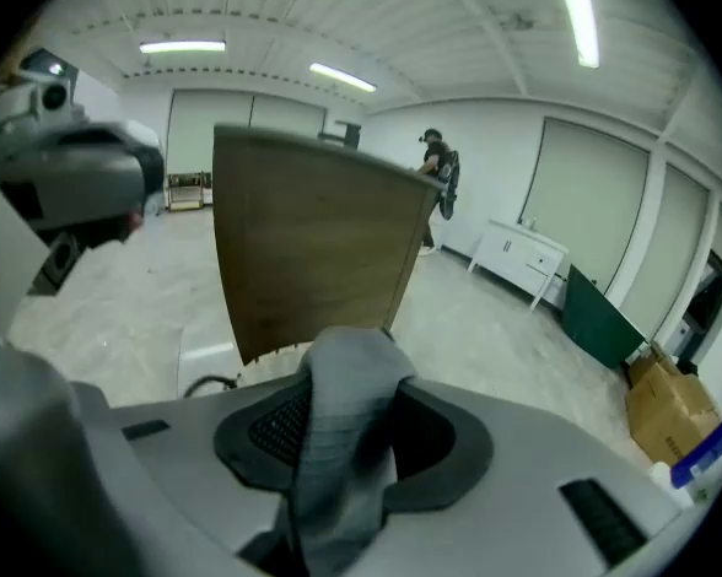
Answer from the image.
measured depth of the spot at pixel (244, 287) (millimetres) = 271
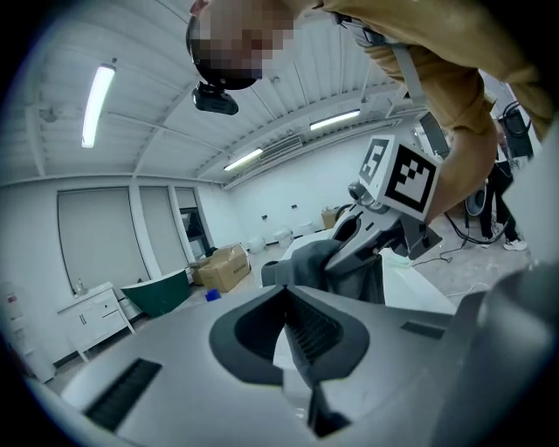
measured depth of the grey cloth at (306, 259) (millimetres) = 186
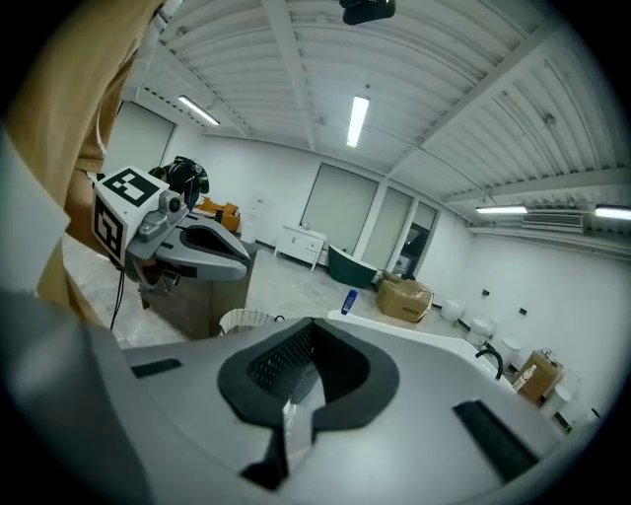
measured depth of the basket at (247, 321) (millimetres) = 927
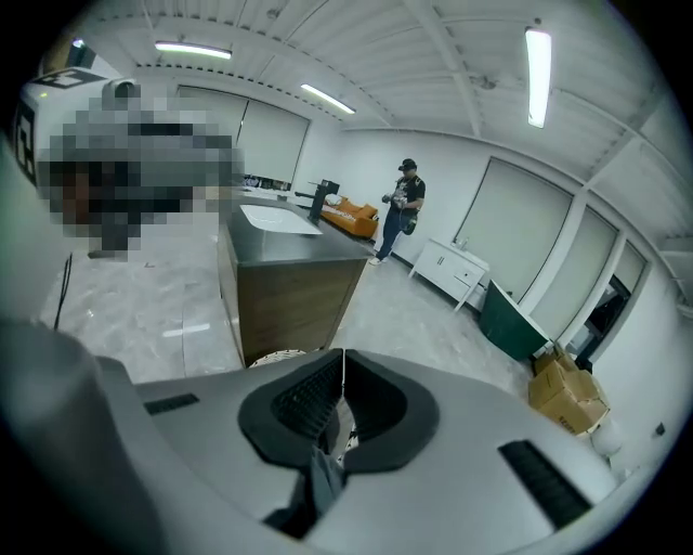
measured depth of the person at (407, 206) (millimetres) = 2345
